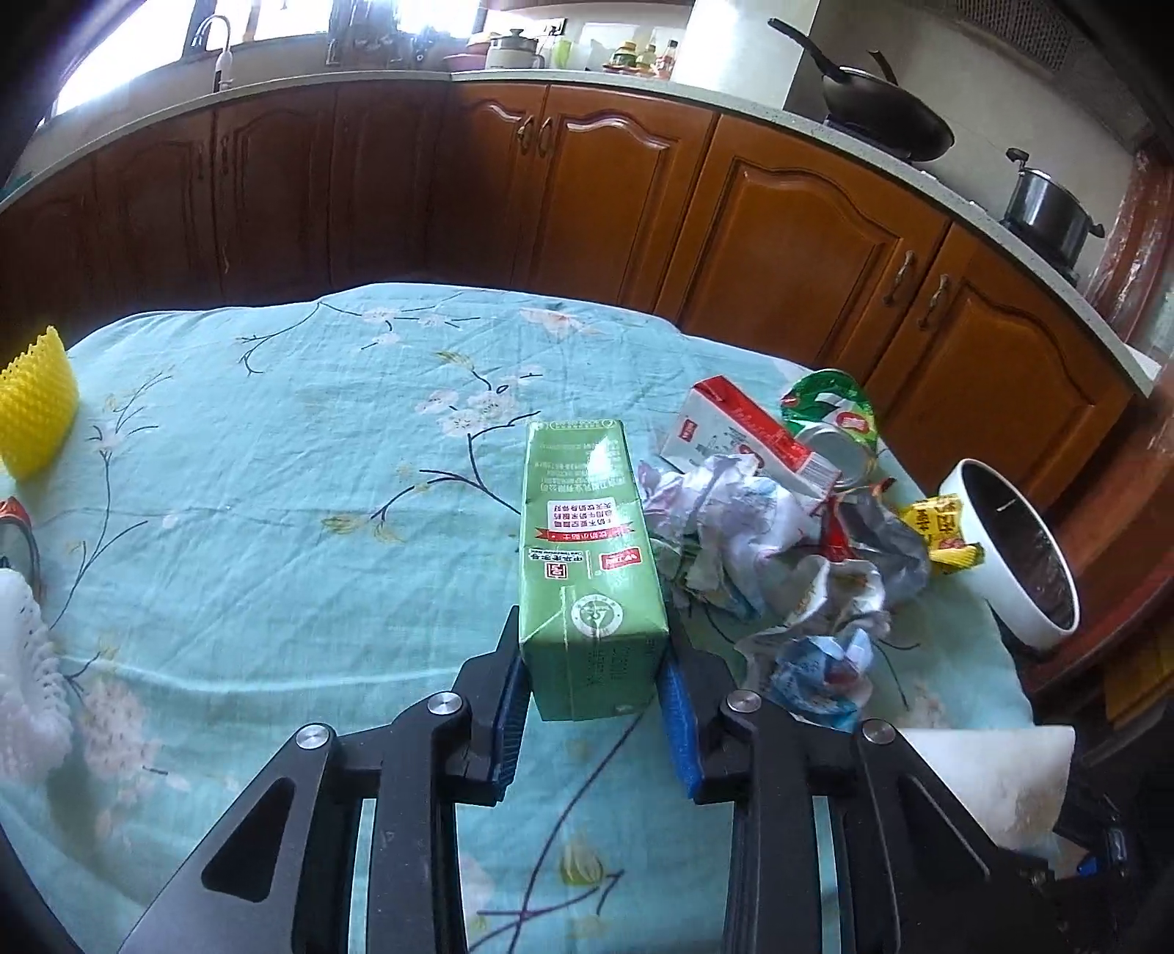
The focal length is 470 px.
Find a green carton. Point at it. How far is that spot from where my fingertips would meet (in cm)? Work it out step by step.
Where the fingertips would meet: pixel (593, 620), depth ≈ 13.1 cm
Green carton: pixel (587, 557), depth ≈ 11.0 cm
Ahead = object depth - fingertip depth = 11.0 - 13.1 = -2.1 cm
Right of the fingertips ≈ -0.1 cm
Down from the fingertips ≈ -2.1 cm
Distance = √(ahead² + right² + down²) = √((-2.1)² + (-0.1)² + (-2.1)²) = 3.0 cm
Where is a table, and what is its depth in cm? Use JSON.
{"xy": [257, 529], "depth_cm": 17.2}
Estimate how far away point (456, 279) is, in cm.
119.5
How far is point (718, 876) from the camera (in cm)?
12.0
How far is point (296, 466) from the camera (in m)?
0.202
